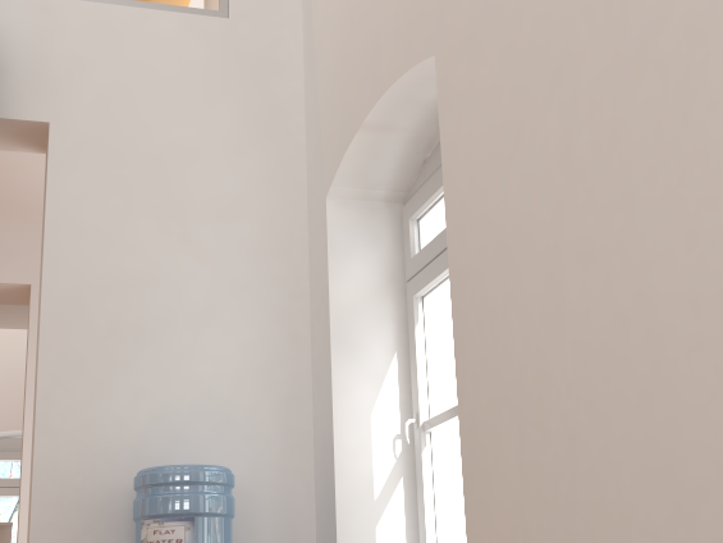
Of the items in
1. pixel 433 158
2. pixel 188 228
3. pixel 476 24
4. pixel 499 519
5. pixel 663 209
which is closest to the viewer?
pixel 663 209

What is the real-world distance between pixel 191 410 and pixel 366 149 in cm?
128

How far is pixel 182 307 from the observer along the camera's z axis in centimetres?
478

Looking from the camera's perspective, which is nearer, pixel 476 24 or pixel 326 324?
pixel 476 24

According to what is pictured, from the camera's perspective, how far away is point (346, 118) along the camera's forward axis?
455 cm

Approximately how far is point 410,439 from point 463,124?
1675 millimetres

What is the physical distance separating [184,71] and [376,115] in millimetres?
1226

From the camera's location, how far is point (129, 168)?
489cm

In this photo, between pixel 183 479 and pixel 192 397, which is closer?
pixel 183 479

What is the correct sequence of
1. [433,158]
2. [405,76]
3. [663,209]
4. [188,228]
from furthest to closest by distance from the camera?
1. [188,228]
2. [433,158]
3. [405,76]
4. [663,209]

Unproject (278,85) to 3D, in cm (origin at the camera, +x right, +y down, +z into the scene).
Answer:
(-38, -86, 522)

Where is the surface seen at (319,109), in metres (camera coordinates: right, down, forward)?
(-0.18, -0.71, 4.97)

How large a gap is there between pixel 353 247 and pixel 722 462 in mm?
2831

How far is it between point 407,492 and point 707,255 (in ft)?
8.54

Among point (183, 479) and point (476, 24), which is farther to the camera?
point (183, 479)

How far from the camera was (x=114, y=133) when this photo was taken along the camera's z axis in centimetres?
491

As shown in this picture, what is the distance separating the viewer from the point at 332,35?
15.8 ft

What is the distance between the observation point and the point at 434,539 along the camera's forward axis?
438cm

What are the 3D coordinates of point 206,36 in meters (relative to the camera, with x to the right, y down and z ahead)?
(-0.71, -1.07, 5.18)

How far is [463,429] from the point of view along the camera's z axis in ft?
10.5

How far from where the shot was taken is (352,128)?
4453 millimetres

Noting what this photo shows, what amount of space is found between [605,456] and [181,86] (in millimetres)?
3189

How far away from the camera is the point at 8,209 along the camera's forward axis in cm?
694
